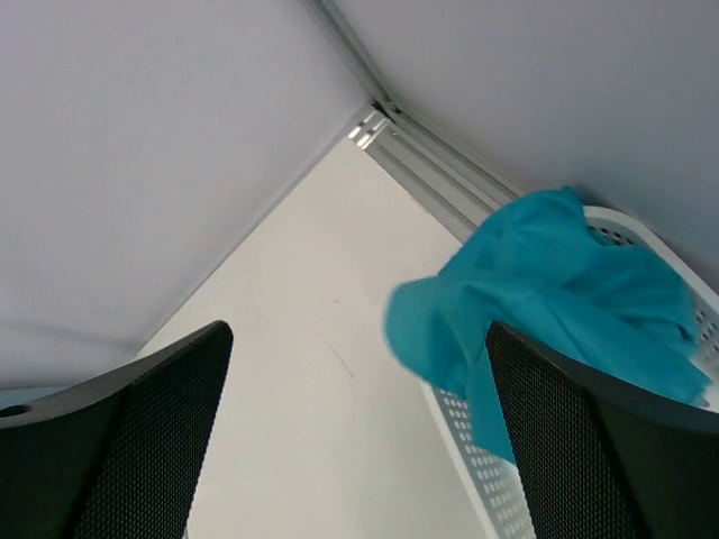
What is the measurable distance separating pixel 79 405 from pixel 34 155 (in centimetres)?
60.5

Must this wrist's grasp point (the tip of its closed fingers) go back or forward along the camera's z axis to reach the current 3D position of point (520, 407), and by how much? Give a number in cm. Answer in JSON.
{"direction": "back", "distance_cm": 3.2}

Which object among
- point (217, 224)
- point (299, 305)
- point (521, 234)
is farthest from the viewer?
point (217, 224)

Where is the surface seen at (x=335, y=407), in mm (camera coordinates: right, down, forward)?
(-37, 170, 556)

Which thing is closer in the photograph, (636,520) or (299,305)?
(636,520)

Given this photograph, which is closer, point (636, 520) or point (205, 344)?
point (636, 520)

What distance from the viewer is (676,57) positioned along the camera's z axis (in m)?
0.212

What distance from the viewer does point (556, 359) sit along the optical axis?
10.6cm

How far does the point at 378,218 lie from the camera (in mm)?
627

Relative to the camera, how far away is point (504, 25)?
30.4 centimetres

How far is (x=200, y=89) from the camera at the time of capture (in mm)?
590

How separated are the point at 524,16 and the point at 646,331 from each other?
254 mm

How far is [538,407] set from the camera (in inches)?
4.17

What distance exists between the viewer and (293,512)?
1.755 feet

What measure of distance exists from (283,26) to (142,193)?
31.1cm

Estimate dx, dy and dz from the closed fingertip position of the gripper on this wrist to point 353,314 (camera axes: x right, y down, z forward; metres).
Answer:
(-0.014, 0.040, 0.441)

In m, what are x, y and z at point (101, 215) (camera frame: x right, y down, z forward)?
(-0.378, -0.083, 0.625)

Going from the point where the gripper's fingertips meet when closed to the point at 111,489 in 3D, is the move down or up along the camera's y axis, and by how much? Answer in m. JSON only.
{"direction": "down", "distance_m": 0.023}

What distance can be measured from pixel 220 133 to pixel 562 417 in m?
0.650

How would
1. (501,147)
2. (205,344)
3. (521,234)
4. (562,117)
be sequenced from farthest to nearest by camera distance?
(501,147) → (521,234) → (562,117) → (205,344)

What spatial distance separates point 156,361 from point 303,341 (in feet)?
1.709

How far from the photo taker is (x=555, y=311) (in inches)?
13.32

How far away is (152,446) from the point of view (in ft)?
0.312

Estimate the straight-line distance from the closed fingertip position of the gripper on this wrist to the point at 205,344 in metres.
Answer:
0.051

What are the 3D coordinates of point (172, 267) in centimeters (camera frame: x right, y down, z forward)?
(-32.8, -0.8, 74.6)

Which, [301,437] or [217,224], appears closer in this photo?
[301,437]

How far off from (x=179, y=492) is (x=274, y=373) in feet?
1.744
